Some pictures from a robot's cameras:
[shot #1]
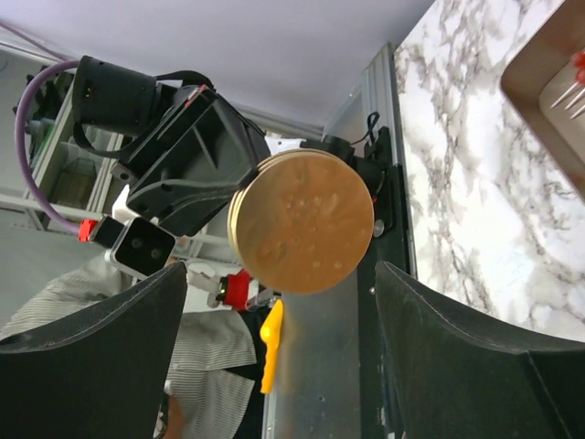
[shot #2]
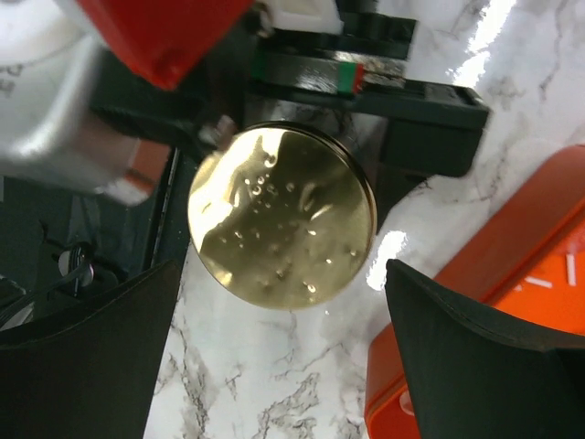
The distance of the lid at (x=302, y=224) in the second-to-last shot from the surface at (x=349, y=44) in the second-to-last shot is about 62.2 cm.
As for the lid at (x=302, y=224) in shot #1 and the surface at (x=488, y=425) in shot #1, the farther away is the lid at (x=302, y=224) in shot #1.
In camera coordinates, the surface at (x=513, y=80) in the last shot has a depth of 17.5 cm.
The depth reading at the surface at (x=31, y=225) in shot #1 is 211.8 cm.
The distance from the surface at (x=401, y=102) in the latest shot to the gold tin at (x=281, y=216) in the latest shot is 7.7 cm.
